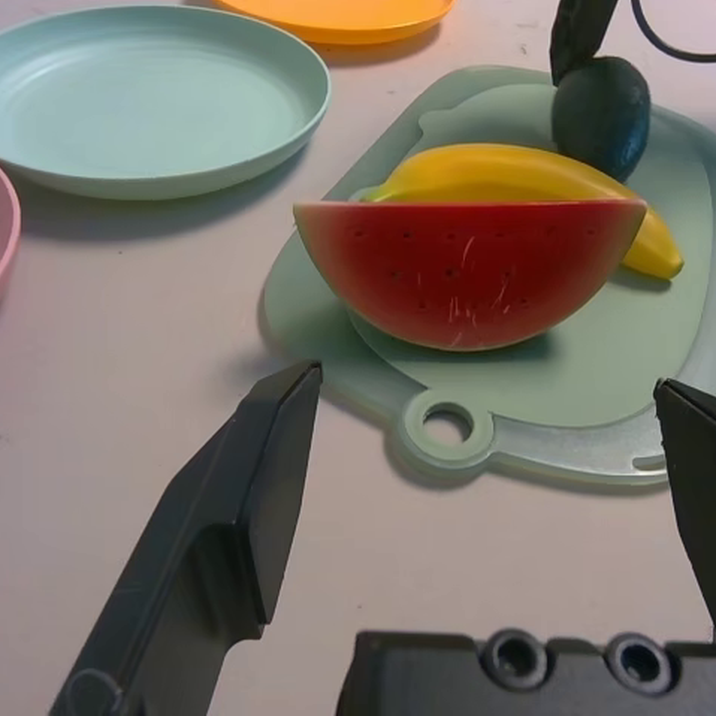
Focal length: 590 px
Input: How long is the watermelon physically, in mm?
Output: 113 mm.
